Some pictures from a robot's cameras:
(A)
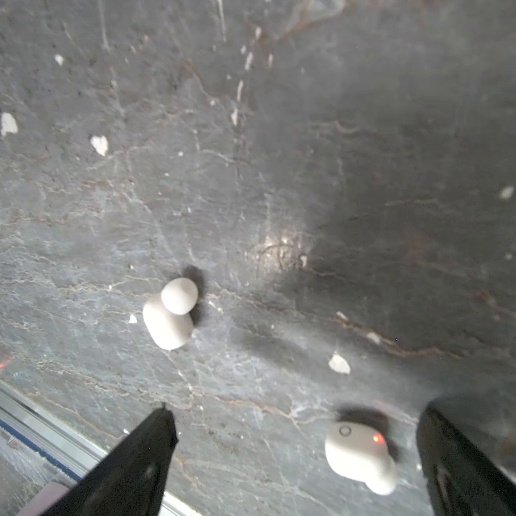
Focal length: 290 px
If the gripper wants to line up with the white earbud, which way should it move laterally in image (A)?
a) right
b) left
a) right
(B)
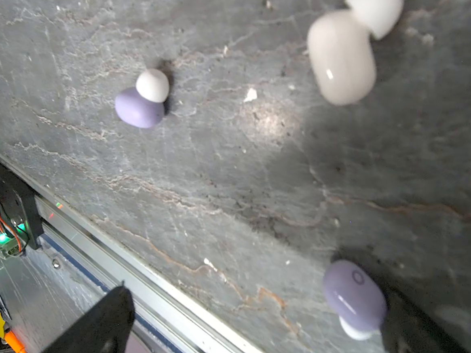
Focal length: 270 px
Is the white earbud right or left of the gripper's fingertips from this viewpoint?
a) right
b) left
a) right
